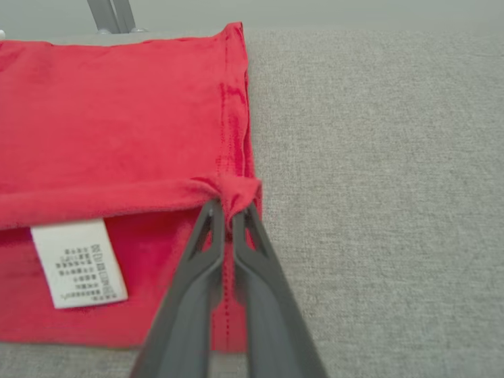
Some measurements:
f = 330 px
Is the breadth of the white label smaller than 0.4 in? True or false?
false
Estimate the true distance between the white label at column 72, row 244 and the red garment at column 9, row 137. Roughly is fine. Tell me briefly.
5 in
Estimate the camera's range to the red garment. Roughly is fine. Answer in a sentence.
It's about 8 in away.
